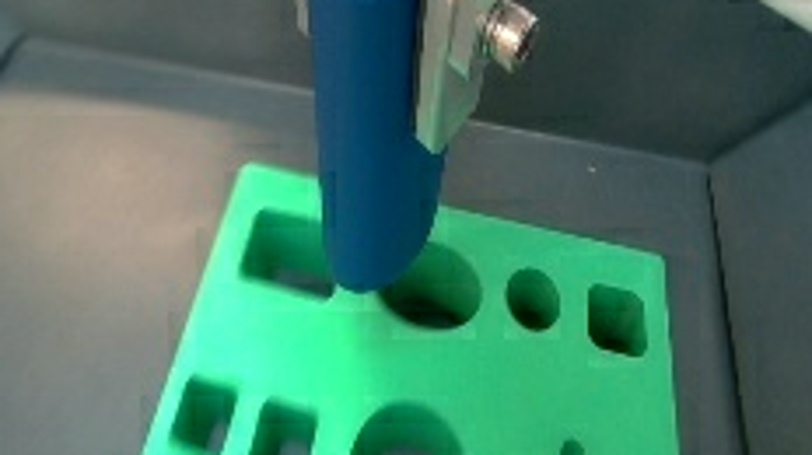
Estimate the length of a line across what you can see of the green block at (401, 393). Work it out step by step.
Actual span ≈ 23.2 cm
Edge pixels: (166, 393), (670, 393)
Span in the image = 670 - 166 = 504 px
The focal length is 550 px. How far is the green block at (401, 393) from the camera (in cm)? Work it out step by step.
Distance = focal length * actual span / span in the image = 550 * 23.2 / 504 = 25.3 cm
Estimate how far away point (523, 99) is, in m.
0.37
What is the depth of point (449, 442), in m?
0.25
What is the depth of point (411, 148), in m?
0.15
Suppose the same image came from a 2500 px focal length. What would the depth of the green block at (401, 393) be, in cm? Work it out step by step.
Distance = focal length * actual span / span in the image = 2500 * 23.2 / 504 = 115.1 cm
